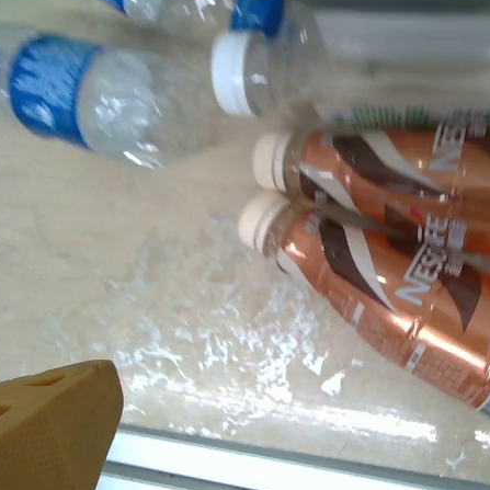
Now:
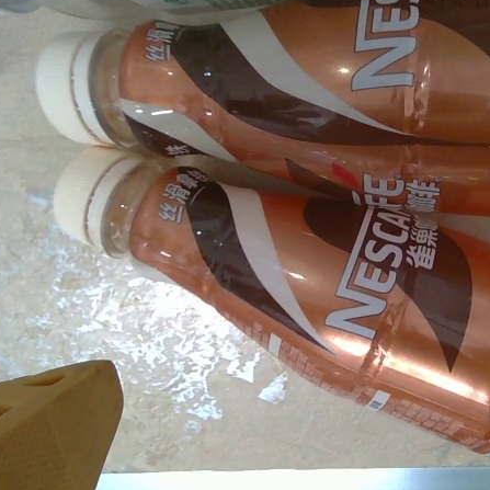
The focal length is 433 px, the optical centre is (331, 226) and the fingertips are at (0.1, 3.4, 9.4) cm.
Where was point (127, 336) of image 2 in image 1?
[240, 322]
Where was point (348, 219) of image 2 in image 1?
[412, 246]
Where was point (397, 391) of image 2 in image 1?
[430, 345]
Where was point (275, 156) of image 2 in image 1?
[379, 203]
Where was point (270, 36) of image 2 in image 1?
[388, 143]
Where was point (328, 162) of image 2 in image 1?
[408, 207]
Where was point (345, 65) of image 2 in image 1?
[426, 158]
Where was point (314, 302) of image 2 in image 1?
[388, 282]
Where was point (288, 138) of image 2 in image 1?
[389, 193]
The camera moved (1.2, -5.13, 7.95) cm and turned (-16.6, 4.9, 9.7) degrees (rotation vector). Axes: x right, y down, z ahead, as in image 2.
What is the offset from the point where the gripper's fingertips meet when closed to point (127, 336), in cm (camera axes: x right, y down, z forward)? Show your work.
In image 1: (240, 322)
Lens distortion: small
Corrected for the turn = (240, 322) rotated by (16.6, -4.9, -9.7) degrees = (210, 213)
Disparity in y = 213 - 336 = -123 px
Pixels from centre = 213 - 226 = -13 px
Depth = (focal length * move down - pixels from centre * move ahead) / disparity = (433 * (-5.13) - (-13) * 7.95) / (-123) = (-2221.29 - (-103.35)) / (-123) = -2117.94 / (-123) = 17.2 cm
Right of the camera = (x - centre x) * depth / focal length = (127 - 331) * 17.2 / 433 = -8.1 cm
Down from the camera = (y - centre y) * depth / focal length = (336 - 226) * 17.2 / 433 = 4.4 cm
Offset = (right, down, depth) - fingertips = (-8.1, 4.4, 17.2) - (0.1, 3.4, 9.4) = (-8.2, 1.0, 7.8) cm
Between the fingers? no
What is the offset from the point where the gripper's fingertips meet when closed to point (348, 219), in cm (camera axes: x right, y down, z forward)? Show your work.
In image 1: (412, 246)
Lens distortion: small
Corrected for the turn = (412, 246) rotated by (16.6, -4.9, -9.7) degrees = (368, 108)
Disparity in y = 108 - 219 = -111 px
Pixels from centre = 108 - 226 = -118 px
Depth = (focal length * move down - pixels from centre * move ahead) / disparity = (433 * (-5.13) - (-118) * 7.95) / (-111) = (-2221.29 - (-938.1)) / (-111) = -1283.19 / (-111) = 11.6 cm
Right of the camera = (x - centre x) * depth / focal length = (348 - 331) * 11.6 / 433 = 0.5 cm
Down from the camera = (y - centre y) * depth / focal length = (219 - 226) * 11.6 / 433 = -0.2 cm
Offset = (right, down, depth) - fingertips = (0.5, -0.2, 11.6) - (0.1, 3.4, 9.4) = (0.4, -3.6, 2.2) cm
Between the fingers? no
